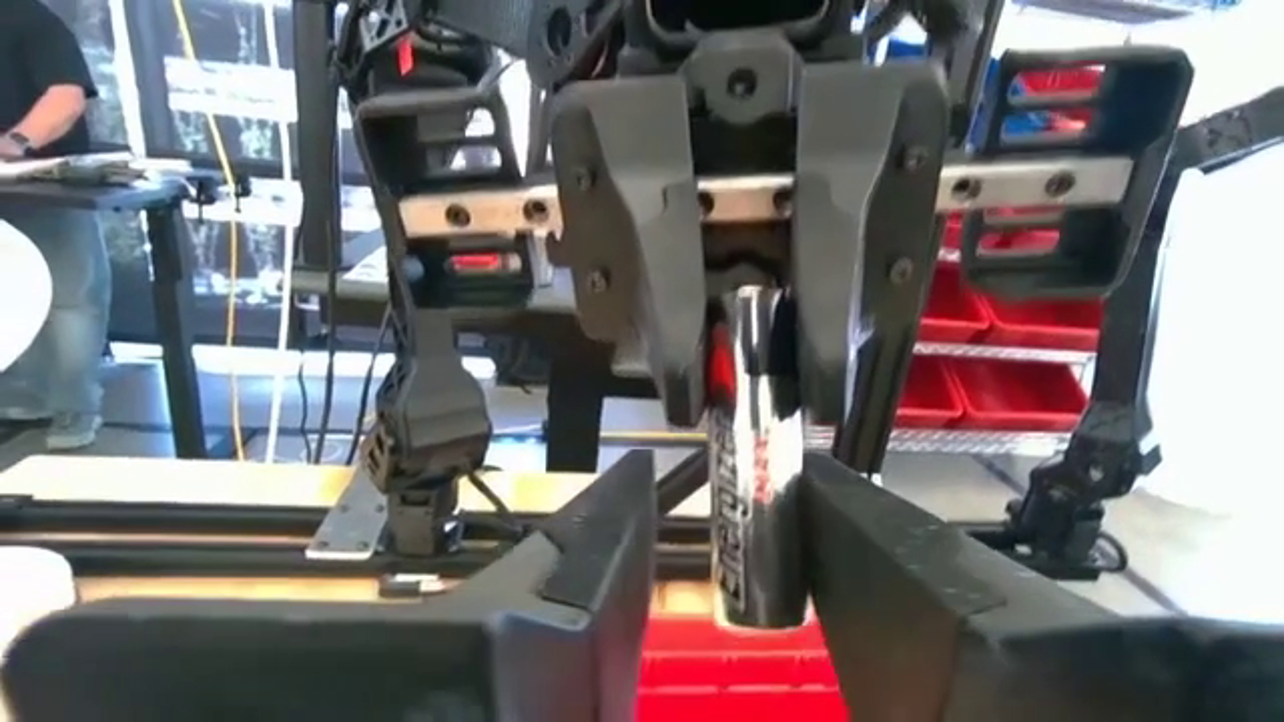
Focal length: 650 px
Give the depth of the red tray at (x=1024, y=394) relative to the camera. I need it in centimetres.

approximately 243 centimetres

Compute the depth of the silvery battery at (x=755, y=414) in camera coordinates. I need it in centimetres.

approximately 10 centimetres

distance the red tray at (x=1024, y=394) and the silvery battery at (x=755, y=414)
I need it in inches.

approximately 107 inches

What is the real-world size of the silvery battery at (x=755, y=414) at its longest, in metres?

approximately 0.05 metres

